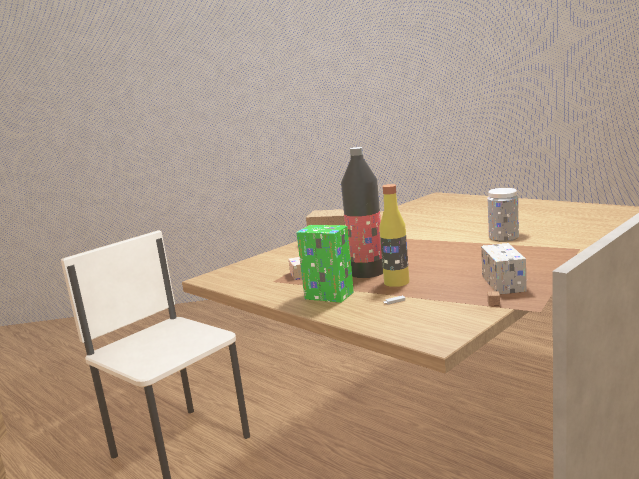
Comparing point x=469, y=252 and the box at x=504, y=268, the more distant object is point x=469, y=252.
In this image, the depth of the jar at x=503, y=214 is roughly 1.57 meters.
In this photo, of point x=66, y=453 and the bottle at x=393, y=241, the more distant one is point x=66, y=453.
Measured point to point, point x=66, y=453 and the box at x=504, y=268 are 2.11 meters apart.
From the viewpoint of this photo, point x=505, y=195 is 1.56 meters away.
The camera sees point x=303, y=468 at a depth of 2.22 meters.
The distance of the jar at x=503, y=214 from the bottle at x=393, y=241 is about 0.42 meters.
